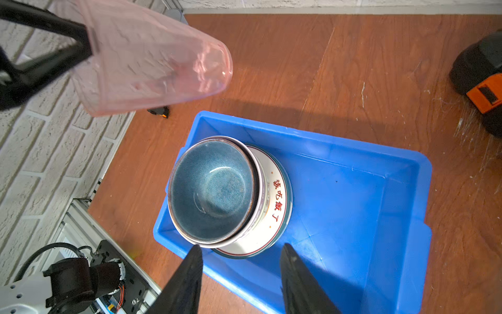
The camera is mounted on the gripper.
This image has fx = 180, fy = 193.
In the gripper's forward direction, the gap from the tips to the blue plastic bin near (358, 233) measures 0.14m.
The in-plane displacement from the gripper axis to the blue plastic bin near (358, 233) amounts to 0.20m right and 0.15m down.
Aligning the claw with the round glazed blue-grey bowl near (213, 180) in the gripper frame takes 0.05m left and 0.10m down.
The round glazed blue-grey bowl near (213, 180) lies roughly 0.23m from the fingertips.
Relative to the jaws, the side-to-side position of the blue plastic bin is 0.20m right.
